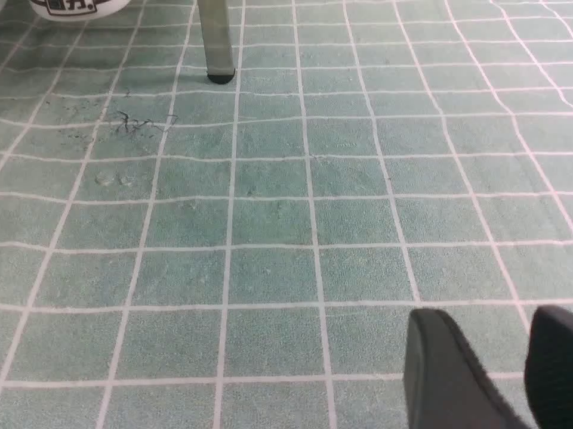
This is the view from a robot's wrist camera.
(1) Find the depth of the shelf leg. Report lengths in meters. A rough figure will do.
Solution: 0.40 m
